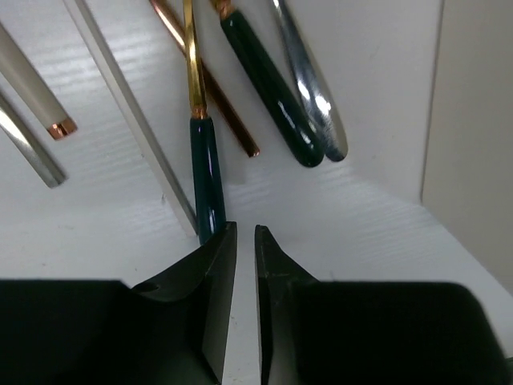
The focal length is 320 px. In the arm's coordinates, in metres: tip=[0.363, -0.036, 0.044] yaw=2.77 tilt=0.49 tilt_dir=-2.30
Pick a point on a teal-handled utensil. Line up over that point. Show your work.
Teal-handled utensil: pixel (207, 172)
Where the gripper would land: (235, 202)
Gap right in the picture ~ -0.015 m
Gap up in the picture ~ 0.022 m
Picture right, in the arm's axes = (cos(yaw), sin(yaw)) = (cos(2.77), sin(2.77)) = (-0.932, 0.363)
Picture up, in the arm's axes = (-sin(yaw), cos(yaw)) = (-0.363, -0.932)
Move = gap right * picture right + gap up * picture up = -0.015 * (-0.932, 0.363) + 0.022 * (-0.363, -0.932) = (0.006, -0.026) m
Target = tip + move = (0.363, -0.036) + (0.006, -0.026) = (0.369, -0.062) m
Length of the move = sqrt(0.006**2 + (-0.026)**2) = 0.027 m
Lined up to begin with (within 0.02 m)? 0.027 >= 0.02, so no
